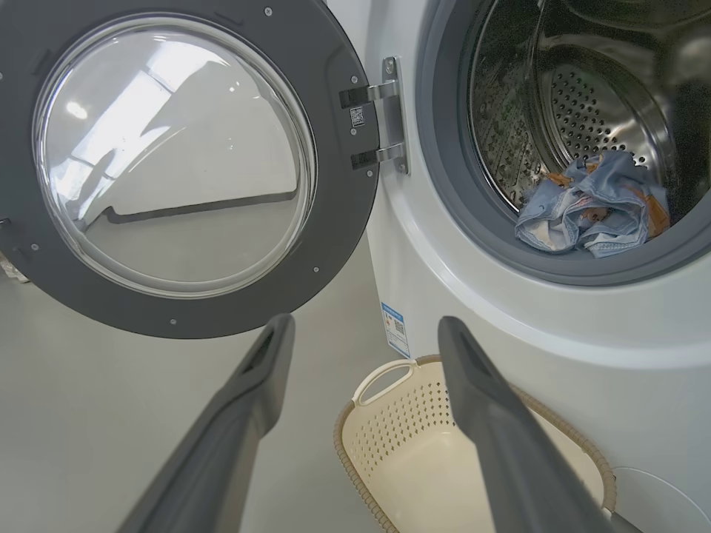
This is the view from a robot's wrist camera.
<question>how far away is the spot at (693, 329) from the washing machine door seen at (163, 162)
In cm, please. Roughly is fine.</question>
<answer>About 50 cm.</answer>
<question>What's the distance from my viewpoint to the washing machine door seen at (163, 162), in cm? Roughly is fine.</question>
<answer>About 37 cm.</answer>
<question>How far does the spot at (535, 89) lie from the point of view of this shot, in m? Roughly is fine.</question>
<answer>About 0.56 m.</answer>
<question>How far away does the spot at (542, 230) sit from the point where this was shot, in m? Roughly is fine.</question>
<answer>About 0.40 m.</answer>
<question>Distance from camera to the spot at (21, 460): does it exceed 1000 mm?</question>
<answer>No.</answer>
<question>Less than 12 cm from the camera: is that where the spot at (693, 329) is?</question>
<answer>No.</answer>
